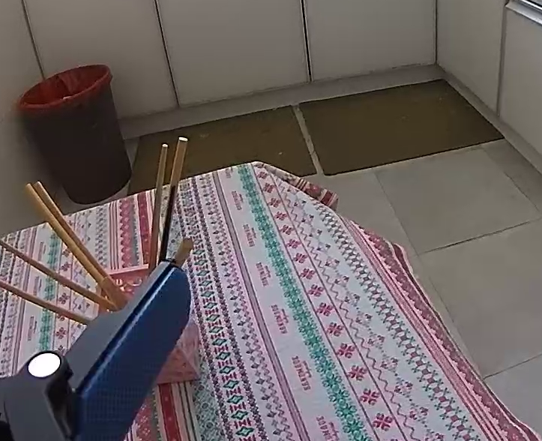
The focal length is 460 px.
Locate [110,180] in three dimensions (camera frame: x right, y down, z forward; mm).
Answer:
(-429, -90, 1175)

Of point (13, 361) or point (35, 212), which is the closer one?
point (13, 361)

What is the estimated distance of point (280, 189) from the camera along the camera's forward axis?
646mm

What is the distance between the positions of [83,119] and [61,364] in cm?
107.3

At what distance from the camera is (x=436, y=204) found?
951 millimetres

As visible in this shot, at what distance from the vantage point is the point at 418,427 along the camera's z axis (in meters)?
0.358

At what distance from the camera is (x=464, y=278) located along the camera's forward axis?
784 millimetres

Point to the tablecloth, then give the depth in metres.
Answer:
(324, 394), 0.406 metres

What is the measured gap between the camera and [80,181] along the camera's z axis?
1139 millimetres

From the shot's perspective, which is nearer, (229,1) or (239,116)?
(229,1)

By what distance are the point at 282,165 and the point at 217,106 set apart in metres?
0.331

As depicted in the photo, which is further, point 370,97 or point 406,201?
point 370,97

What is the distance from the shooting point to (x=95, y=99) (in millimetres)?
1033

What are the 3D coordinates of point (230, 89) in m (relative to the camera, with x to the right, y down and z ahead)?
(-0.126, -0.375, 1.314)

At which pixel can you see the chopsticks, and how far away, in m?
[62,236], 0.404 m

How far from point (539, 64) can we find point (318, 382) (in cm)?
75.9

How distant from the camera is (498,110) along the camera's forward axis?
3.295 feet

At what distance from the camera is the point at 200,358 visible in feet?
1.520

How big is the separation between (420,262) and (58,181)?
3.151 ft

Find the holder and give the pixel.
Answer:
[178,360]
